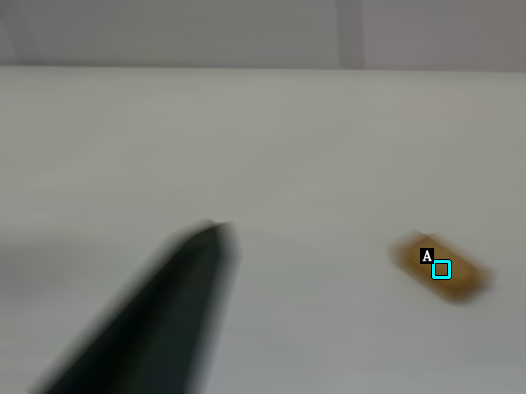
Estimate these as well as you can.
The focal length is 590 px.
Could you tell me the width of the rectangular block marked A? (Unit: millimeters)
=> 31
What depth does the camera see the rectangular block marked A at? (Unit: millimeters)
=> 396
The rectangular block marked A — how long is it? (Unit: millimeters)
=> 60
